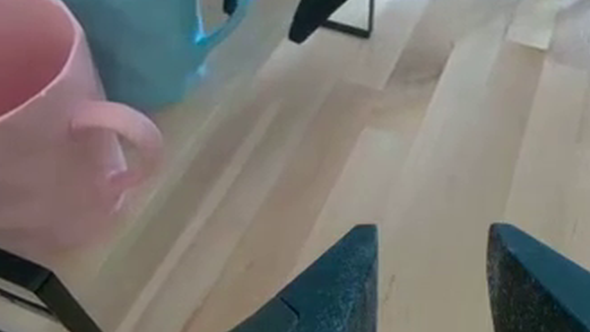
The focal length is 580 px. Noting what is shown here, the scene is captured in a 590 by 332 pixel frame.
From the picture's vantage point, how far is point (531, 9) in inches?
24.61

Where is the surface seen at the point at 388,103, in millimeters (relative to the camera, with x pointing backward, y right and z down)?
(-550, 90, -60)

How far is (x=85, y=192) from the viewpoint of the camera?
0.915 ft

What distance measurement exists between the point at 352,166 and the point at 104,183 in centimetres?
26.1

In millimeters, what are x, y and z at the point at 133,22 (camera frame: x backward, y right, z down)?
(-291, -77, -70)

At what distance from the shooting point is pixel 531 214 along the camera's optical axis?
463 mm

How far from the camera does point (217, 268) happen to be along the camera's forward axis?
0.46 metres

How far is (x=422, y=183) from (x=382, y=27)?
0.694ft

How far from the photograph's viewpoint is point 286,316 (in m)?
0.07

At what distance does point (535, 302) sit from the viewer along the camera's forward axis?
7.7 cm

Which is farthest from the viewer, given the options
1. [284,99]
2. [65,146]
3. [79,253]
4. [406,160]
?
[284,99]

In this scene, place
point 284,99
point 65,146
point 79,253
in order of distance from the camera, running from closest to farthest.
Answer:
1. point 65,146
2. point 79,253
3. point 284,99

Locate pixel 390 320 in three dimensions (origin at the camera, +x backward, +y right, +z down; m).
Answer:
(-0.419, 0.070, 0.112)

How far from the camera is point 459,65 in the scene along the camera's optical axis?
576 mm

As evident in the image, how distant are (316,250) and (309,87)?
0.594 feet

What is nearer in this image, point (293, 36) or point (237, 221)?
point (293, 36)

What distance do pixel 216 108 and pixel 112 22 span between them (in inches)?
3.36

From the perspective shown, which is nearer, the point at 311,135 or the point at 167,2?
the point at 167,2

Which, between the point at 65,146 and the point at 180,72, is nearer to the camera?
the point at 65,146

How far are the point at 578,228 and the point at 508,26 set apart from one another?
0.860 ft

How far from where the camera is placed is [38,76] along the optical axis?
0.917ft

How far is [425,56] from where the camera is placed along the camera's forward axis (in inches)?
23.17

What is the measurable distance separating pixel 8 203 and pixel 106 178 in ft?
0.14
